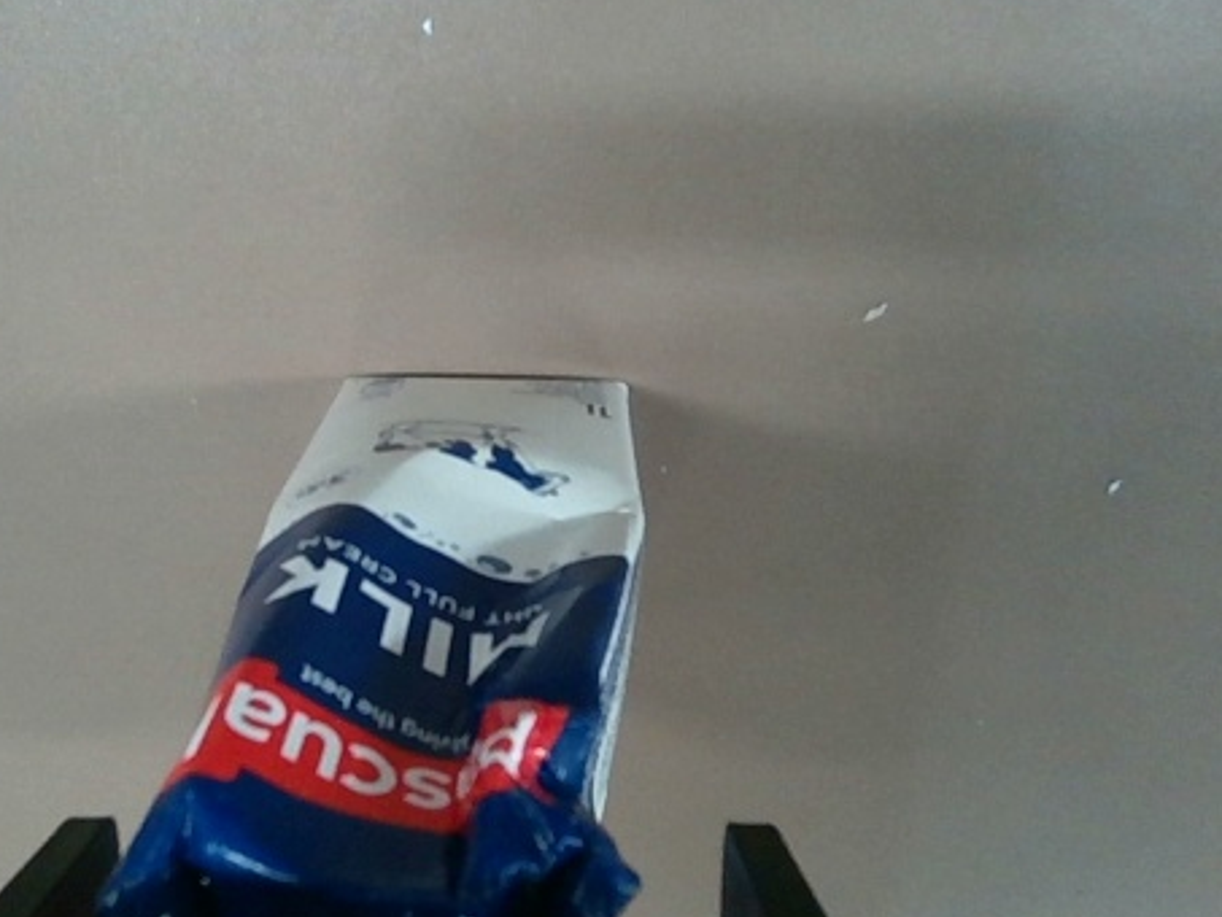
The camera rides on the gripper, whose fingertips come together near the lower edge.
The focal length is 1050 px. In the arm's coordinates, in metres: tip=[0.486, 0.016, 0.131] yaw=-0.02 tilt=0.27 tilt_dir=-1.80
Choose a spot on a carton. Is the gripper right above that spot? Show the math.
Carton: at (427, 672)
Spot straight below the gripper: (476, 541)
Offset right in the image: about 0.003 m
Offset up in the image: about 0.042 m (measured parallel to the ground, though from here the point appears below the landing spot)
Image right, in the arm's axes = (cos(yaw), sin(yaw)) = (cos(-0.02), sin(-0.02)) = (1.000, -0.020)
Image up, in the arm's axes = (-sin(yaw), cos(yaw)) = (0.020, 1.000)
Move = offset right * image right + offset up * image up = 0.003 * (1.000, -0.020) + 0.042 * (0.020, 1.000) = (0.004, 0.042) m
Goal = tip + move = (0.486, 0.016) + (0.004, 0.042) = (0.490, 0.058) m
Length of the move = sqrt(0.004^2 + 0.042^2) = 0.042 m
Lined up (within 0.02 m)? 0.042 >= 0.02, so no
